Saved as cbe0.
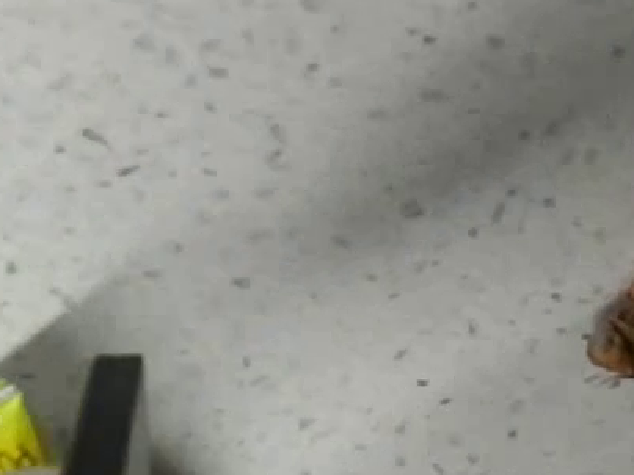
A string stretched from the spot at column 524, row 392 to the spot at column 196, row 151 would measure 3.6 inches.
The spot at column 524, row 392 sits 9.6 inches from the camera.
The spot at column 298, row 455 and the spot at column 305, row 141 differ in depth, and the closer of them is the spot at column 305, row 141.
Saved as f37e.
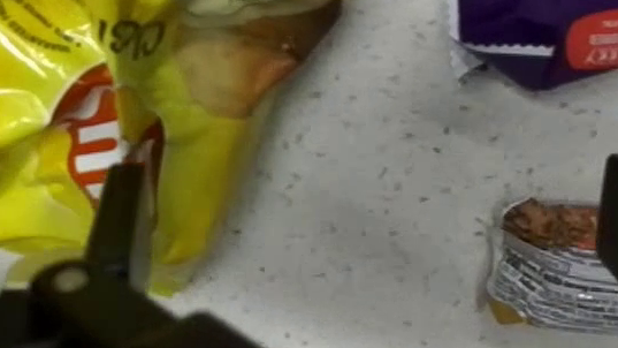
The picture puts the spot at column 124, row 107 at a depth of 7.8 inches.
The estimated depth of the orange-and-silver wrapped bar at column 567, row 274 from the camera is 10.7 inches.
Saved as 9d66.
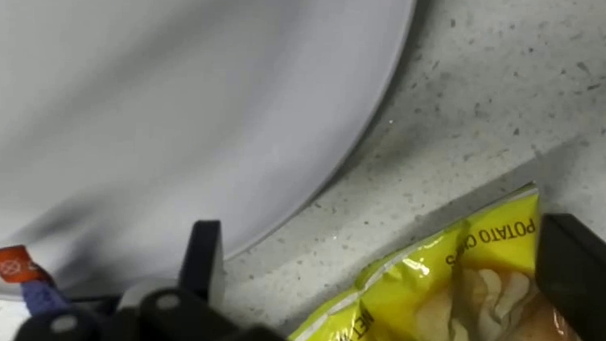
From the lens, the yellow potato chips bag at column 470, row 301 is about 8.8 inches away.
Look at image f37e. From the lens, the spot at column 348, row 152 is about 10.5 inches away.
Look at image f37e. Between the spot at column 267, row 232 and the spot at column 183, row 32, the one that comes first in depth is the spot at column 183, row 32.
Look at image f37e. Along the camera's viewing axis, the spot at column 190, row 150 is 9.0 inches out.
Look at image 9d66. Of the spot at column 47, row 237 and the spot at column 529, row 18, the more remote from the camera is the spot at column 47, row 237.
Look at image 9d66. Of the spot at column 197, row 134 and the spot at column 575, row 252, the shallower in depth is the spot at column 575, row 252.
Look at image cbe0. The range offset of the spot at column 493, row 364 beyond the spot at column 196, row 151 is 1.4 inches.
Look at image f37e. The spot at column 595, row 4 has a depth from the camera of 8.5 inches.
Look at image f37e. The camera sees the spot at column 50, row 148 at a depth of 8.5 inches.
